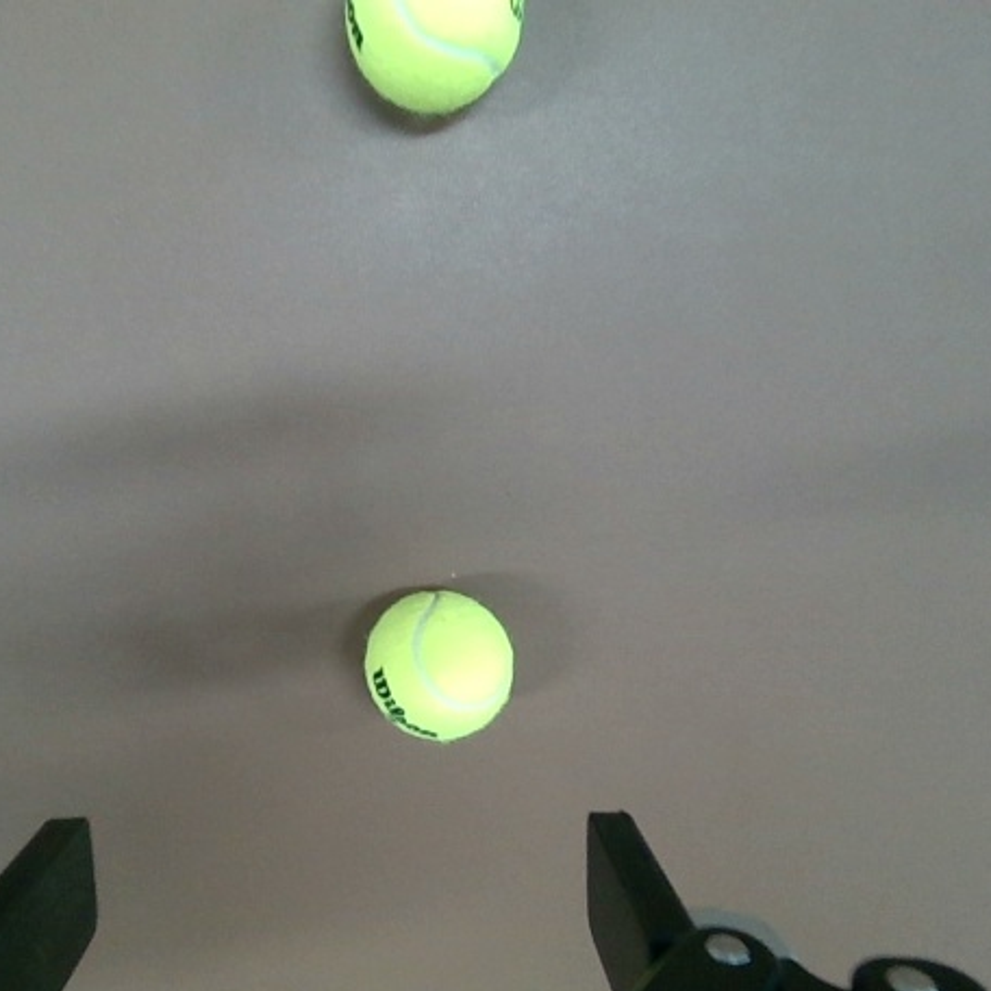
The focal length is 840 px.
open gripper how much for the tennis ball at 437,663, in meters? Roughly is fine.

Maybe 0.06 m.

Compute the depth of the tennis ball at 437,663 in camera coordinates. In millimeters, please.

It's 362 mm away.

